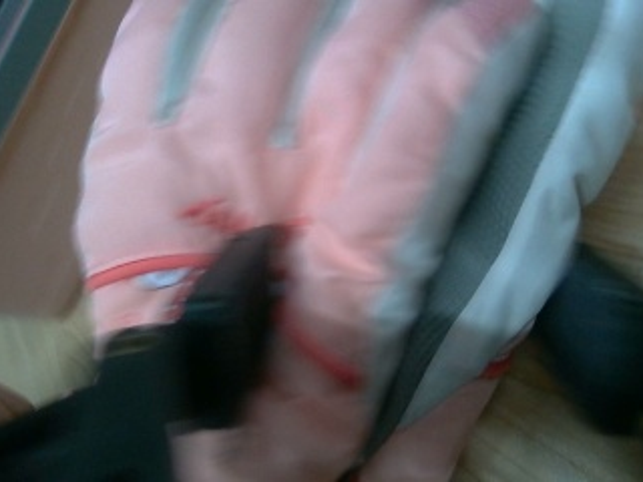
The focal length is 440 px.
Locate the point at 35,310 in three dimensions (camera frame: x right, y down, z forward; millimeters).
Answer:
(-180, 44, 289)

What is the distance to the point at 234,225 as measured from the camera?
90mm

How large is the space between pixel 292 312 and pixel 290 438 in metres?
0.022

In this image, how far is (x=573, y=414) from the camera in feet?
0.304

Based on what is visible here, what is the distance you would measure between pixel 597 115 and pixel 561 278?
0.029m

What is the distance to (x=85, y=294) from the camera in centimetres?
29.7

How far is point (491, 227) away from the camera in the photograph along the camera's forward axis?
0.248 ft

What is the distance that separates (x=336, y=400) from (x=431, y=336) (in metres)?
0.020

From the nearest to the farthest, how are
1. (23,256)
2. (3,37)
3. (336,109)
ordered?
(336,109)
(3,37)
(23,256)

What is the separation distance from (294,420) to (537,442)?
59 millimetres

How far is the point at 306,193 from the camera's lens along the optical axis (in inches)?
3.40

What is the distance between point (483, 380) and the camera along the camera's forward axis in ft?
0.290

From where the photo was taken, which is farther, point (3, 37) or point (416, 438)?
point (3, 37)

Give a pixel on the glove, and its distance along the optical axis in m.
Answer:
(334, 129), 0.084 m

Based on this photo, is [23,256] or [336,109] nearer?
[336,109]

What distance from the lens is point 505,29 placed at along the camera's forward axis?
75 mm

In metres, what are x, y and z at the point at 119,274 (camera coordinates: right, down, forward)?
(-0.039, 0.007, 0.089)

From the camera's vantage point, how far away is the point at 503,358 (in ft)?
0.285
